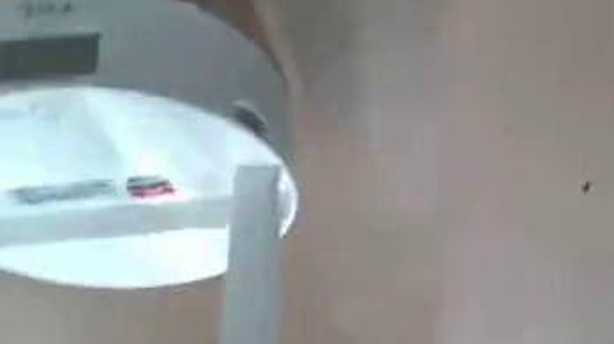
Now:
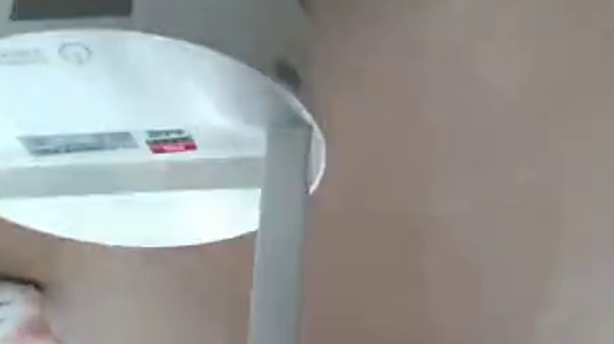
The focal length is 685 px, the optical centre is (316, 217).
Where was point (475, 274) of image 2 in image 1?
out of view
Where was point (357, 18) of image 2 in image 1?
hidden
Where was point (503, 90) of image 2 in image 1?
[398, 217]
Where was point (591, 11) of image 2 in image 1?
[474, 161]
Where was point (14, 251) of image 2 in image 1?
out of view
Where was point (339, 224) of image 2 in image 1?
hidden
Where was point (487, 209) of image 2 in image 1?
[386, 306]
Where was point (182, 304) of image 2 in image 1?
out of view
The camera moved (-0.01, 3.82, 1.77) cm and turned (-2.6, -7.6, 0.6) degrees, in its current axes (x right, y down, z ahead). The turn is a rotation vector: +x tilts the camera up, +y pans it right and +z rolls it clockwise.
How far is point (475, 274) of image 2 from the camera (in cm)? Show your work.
Same point in image 1: out of view, so can't triangulate
Estimated depth ≈ 45.3 cm
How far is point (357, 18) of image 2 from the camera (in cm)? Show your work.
Same point in image 1: hidden, so can't triangulate
Estimated depth ≈ 24.2 cm
